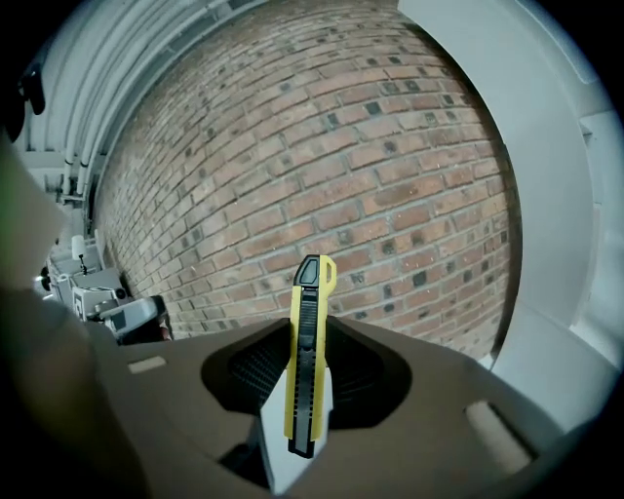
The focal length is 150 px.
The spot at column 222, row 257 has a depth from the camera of 43.2 centimeters.
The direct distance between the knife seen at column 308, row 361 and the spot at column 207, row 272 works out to 52.0 centimeters.
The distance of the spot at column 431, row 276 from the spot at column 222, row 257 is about 63.4 centimeters.
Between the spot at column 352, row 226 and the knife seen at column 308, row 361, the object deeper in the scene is the spot at column 352, row 226.
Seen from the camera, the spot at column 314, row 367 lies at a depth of 9.4 centimeters.
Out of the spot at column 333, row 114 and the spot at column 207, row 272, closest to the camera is the spot at column 333, row 114.
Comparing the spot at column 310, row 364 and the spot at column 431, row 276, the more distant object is the spot at column 431, row 276.
